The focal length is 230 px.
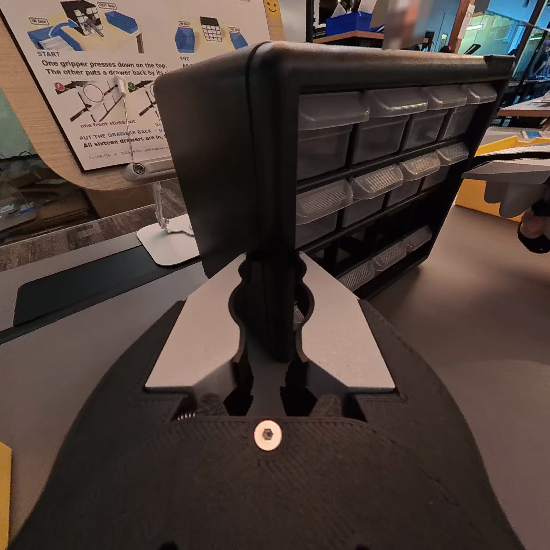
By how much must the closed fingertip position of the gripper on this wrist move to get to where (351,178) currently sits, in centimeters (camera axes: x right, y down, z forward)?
(5.2, -5.1, 0.3)

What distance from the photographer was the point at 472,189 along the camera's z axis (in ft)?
1.453

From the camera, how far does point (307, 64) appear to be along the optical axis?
90 mm

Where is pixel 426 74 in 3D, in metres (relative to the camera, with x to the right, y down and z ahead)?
(0.090, -0.119, 0.137)

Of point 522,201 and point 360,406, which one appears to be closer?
point 360,406

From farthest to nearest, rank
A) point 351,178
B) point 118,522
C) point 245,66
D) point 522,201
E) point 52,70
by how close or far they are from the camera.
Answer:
1. point 522,201
2. point 52,70
3. point 351,178
4. point 245,66
5. point 118,522

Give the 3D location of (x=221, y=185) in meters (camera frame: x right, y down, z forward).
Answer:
(-0.035, -0.058, 0.149)

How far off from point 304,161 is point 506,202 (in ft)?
0.848

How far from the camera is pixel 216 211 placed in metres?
0.173

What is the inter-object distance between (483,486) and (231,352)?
2.52 inches

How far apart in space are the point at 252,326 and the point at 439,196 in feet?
0.846

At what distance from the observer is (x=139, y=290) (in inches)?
12.04

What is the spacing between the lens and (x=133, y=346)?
0.076 meters

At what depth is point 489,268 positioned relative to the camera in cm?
31.6

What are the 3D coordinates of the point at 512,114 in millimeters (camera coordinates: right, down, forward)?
(1348, -912, 1308)

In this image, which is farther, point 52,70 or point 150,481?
point 52,70

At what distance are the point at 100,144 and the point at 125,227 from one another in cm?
221.3

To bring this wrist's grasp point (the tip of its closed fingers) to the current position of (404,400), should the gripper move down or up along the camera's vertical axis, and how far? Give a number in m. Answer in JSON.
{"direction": "down", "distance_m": 0.047}

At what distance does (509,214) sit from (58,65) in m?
0.480

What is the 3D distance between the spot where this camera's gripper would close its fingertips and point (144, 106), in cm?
24.9

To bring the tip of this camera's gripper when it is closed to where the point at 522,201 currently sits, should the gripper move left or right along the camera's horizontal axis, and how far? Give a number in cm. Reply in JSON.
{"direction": "right", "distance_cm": 26.1}

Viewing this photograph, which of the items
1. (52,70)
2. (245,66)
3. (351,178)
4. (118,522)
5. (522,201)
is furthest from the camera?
(522,201)

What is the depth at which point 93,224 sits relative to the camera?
2168 mm

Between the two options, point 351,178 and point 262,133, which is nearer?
point 262,133

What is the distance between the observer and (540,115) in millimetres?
1241

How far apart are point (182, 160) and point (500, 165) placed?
0.303m

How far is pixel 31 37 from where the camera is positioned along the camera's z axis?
205mm
